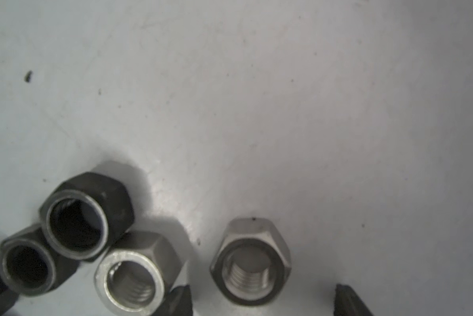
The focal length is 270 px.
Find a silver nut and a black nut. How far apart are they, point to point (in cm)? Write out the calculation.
Silver nut: pixel (250, 268), depth ≈ 9.4 cm
Black nut: pixel (73, 215), depth ≈ 9.1 cm
Gap in the image plane ≈ 6.3 cm
Depth gap = 9.4 − 9.1 = 0.3 cm
Distance = √(gap in the image plane² + depth gap²) = √(6.3² + 0.3²) = 6.3 cm
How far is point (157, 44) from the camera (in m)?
0.084
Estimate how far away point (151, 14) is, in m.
0.082
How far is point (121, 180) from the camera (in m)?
0.093
